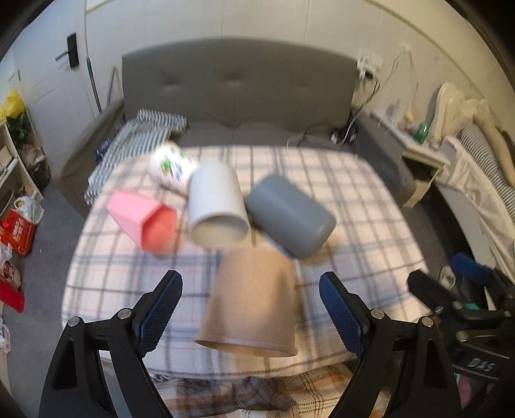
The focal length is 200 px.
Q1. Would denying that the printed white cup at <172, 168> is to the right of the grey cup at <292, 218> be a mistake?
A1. No

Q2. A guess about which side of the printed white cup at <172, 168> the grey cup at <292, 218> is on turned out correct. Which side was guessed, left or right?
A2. Right

